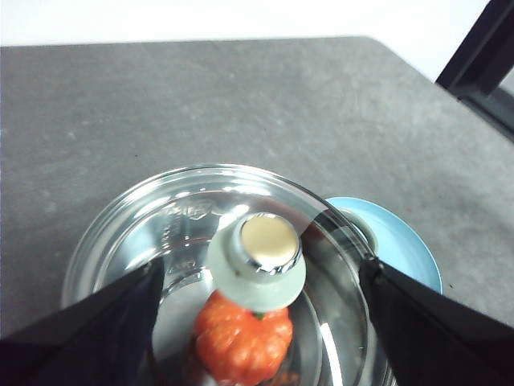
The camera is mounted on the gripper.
Relative to where the jaws point in the wrist view, the pumpkin near (242, 340) is 13 cm down.
Horizontally, the pumpkin near (242, 340) is offset from the gripper to the left.
The range from the camera to the pumpkin near (242, 340) is 28 cm.
